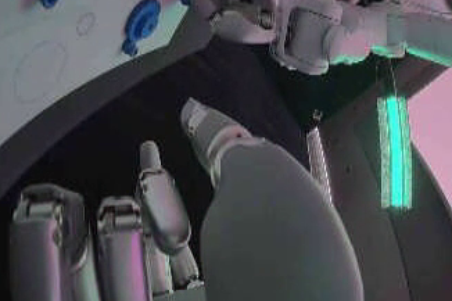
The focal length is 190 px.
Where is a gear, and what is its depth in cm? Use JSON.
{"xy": [142, 18], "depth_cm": 21.0}
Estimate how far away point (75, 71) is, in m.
0.19
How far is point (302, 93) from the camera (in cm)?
216.6
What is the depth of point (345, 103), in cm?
203.0
